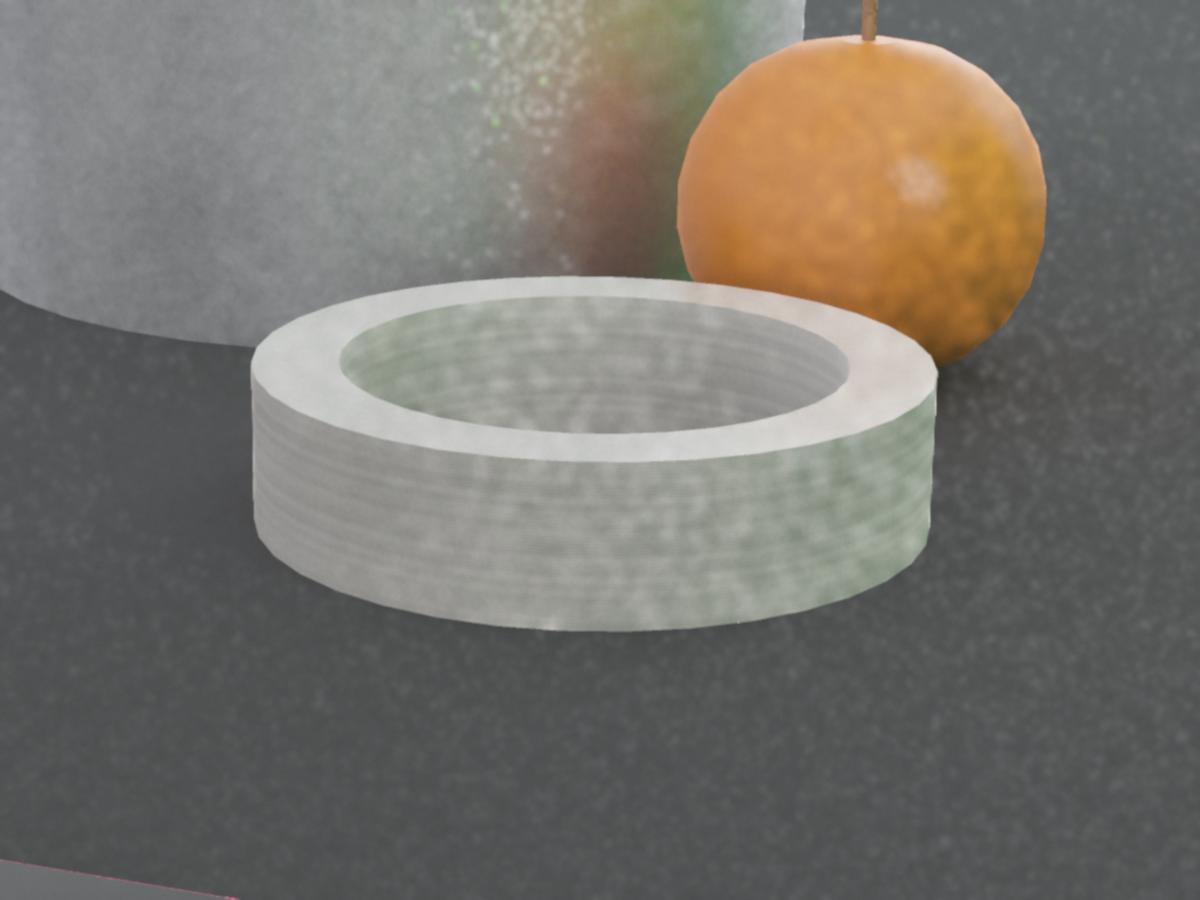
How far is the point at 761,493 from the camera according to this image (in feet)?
1.34

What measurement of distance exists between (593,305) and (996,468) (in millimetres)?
69

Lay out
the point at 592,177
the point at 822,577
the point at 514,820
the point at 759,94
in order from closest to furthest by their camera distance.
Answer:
the point at 514,820
the point at 822,577
the point at 759,94
the point at 592,177

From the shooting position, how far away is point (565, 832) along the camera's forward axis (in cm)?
34.8

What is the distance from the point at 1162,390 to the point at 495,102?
127mm

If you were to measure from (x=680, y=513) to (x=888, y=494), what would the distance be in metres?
0.04

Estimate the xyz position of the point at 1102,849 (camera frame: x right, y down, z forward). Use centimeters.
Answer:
(5.7, 4.5, 34.6)

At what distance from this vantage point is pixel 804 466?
1.353 feet

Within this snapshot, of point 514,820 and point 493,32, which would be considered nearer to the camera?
point 514,820

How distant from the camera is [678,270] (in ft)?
1.85

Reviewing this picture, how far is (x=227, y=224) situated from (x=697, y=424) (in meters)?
0.10

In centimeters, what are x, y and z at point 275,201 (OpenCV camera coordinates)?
(-5.7, -4.4, 53.5)

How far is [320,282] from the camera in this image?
539mm

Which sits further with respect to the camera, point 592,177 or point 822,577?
point 592,177

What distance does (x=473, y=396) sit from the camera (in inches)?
19.17

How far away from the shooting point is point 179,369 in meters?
0.53

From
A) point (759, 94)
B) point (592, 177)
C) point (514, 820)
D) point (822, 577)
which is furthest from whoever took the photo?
point (592, 177)

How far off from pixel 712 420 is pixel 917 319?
0.04m

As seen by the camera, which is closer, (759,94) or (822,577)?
(822,577)

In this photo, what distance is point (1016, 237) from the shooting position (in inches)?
20.00

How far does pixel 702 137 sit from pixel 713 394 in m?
0.05

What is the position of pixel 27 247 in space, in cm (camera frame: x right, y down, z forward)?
(-10.7, -3.8, 56.7)

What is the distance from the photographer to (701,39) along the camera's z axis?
0.55 m
